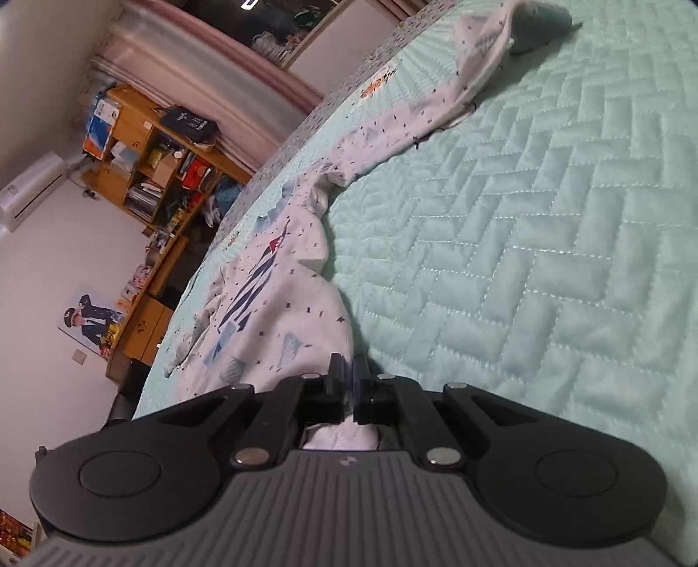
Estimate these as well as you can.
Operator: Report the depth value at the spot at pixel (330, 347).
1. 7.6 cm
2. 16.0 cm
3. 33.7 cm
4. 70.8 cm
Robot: 2
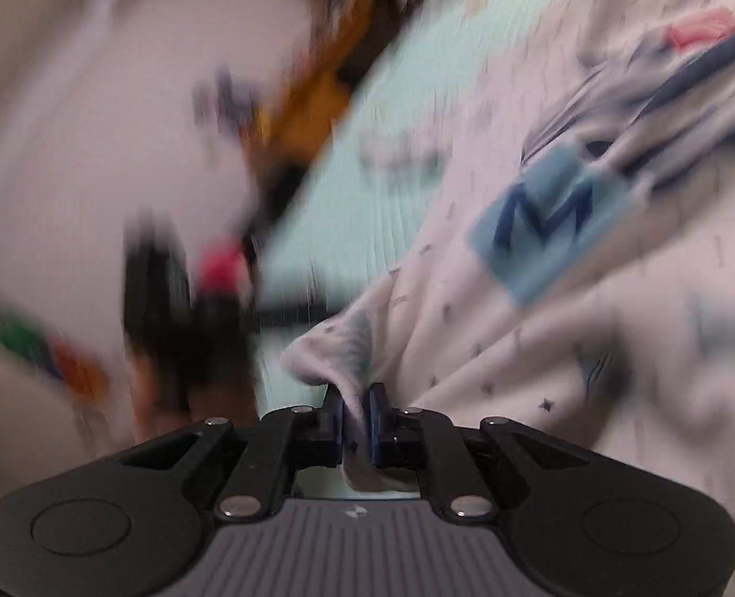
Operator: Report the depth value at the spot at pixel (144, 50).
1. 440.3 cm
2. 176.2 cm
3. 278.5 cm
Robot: 2
